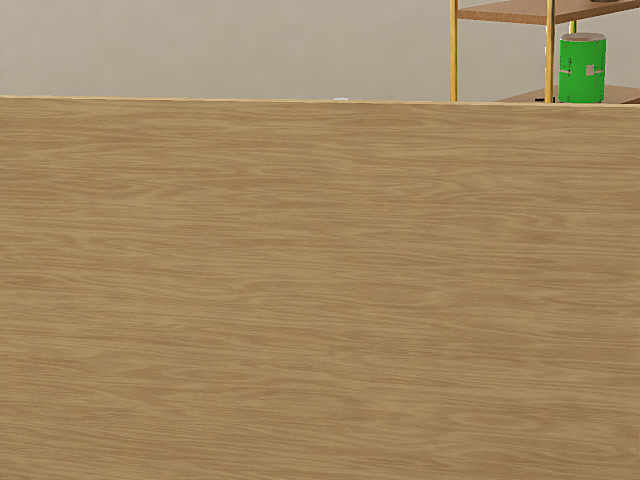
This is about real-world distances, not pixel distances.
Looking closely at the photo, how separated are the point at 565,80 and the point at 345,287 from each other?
1.812ft

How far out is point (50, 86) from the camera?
640.5 cm

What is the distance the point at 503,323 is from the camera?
1.59 metres

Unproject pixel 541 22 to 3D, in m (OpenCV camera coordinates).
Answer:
(0.329, -0.323, 1.722)

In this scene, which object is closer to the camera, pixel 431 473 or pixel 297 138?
pixel 297 138

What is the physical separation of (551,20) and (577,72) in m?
0.19

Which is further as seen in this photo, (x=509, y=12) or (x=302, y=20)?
(x=302, y=20)

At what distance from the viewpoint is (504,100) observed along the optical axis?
1957mm

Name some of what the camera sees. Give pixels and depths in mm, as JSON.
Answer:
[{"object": "can", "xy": [582, 68], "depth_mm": 1868}]

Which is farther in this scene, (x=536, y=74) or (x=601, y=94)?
(x=536, y=74)

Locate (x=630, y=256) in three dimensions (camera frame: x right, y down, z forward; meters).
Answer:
(0.407, 0.022, 1.518)

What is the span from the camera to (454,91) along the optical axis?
1.86 meters

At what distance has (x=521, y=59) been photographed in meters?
4.95

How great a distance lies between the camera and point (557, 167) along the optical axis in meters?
1.51

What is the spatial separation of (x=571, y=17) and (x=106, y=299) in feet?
2.69

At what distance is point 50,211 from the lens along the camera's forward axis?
1718mm

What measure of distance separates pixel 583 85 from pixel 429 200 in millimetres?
462

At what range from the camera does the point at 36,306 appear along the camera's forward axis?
1.77m
